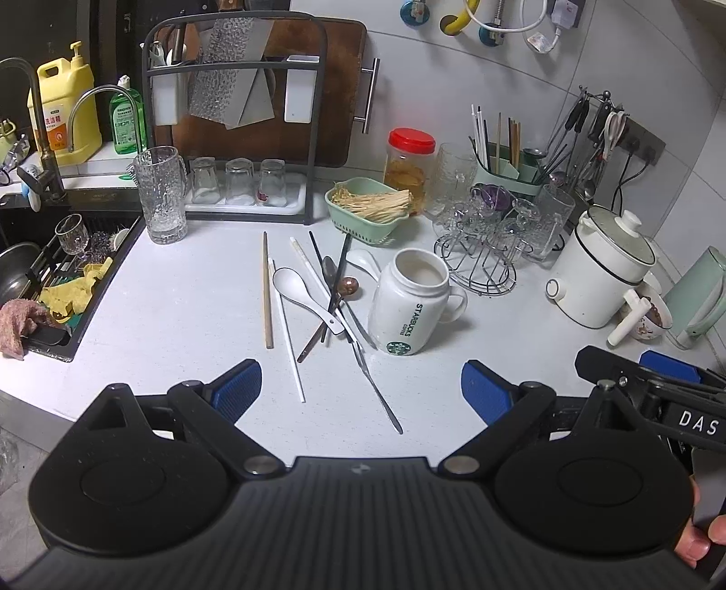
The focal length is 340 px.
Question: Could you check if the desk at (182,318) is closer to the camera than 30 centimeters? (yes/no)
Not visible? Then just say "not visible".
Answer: no

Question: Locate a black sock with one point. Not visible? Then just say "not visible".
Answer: not visible

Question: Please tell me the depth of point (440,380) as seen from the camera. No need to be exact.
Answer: approximately 46 centimeters

